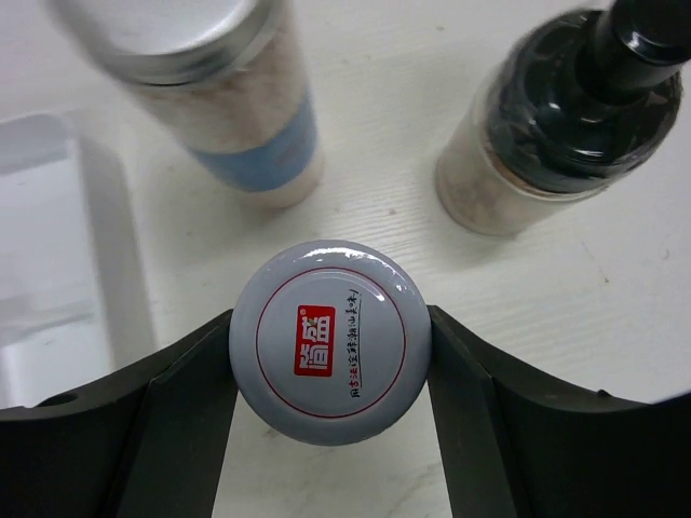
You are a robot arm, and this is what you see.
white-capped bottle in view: yes
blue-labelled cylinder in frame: yes
